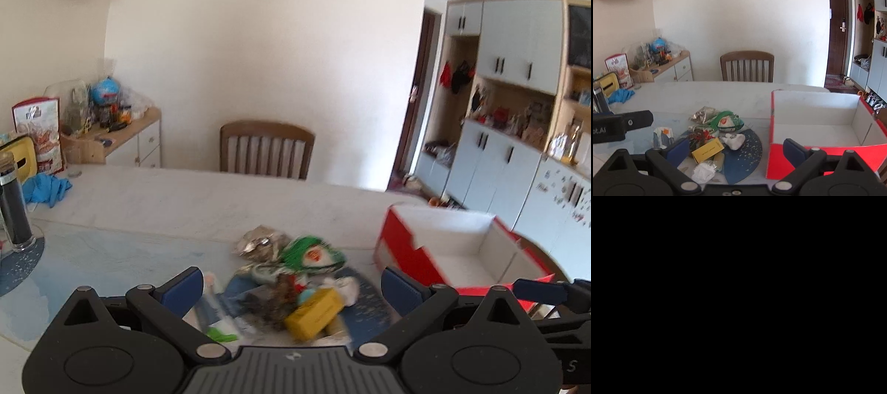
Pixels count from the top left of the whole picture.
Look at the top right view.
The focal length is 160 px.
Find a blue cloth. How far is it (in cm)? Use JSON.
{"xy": [621, 95], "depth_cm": 68.7}
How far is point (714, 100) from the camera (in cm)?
63.2
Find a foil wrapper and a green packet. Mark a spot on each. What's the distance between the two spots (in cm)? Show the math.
Foil wrapper: at (703, 115), depth ~ 47.6 cm
Green packet: at (726, 121), depth ~ 43.9 cm
Difference in the image plane ~ 7.5 cm
Depth difference = 47.6 - 43.9 = 3.7 cm
Straight-line distance = sqrt(difference in the image plane**2 + depth difference**2) = sqrt(7.5**2 + 3.7**2) = 8.4 cm
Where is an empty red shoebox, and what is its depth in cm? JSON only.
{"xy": [869, 154], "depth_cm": 21.8}
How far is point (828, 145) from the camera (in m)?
0.367
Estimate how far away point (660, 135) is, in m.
0.371
